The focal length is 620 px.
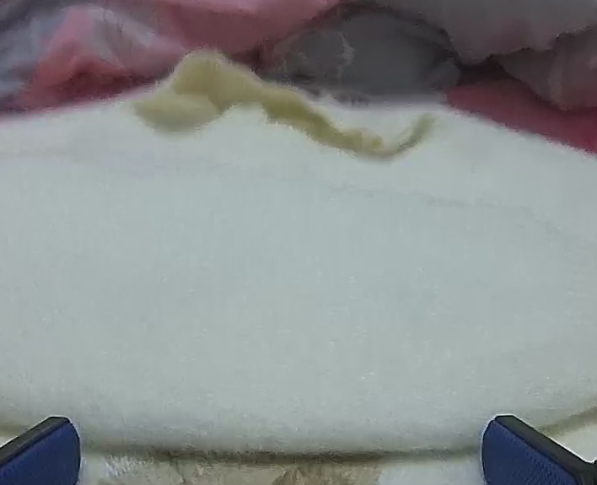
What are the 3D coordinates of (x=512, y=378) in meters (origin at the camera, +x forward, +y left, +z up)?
(0.152, -0.055, -0.034)

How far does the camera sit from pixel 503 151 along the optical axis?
0.298 metres

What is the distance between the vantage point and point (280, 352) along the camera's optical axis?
6.36 inches

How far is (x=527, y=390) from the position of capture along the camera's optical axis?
0.490ft

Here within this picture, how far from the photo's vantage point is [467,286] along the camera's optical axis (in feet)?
0.602

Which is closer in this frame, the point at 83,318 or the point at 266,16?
the point at 83,318

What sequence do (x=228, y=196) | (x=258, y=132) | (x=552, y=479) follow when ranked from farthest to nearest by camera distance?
(x=258, y=132), (x=228, y=196), (x=552, y=479)

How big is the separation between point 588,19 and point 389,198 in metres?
0.188

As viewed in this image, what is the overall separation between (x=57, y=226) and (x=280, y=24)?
9.26 inches

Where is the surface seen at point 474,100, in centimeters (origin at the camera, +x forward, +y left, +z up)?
(39.6, -11.5, 9.3)

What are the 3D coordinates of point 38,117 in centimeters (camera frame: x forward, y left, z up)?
(35.0, 15.4, 7.6)

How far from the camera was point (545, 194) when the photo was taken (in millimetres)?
258

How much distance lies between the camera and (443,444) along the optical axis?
0.474 feet

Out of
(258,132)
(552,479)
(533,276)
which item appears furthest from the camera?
(258,132)

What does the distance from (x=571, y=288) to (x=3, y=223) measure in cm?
19.3

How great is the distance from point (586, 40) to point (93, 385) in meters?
0.323

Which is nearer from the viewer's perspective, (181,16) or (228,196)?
(228,196)

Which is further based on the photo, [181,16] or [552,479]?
[181,16]

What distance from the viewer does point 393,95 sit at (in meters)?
0.406

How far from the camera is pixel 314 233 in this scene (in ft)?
0.670

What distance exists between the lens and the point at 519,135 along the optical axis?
0.314 meters

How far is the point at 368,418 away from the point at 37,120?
0.286 meters

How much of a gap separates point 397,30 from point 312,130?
0.127m
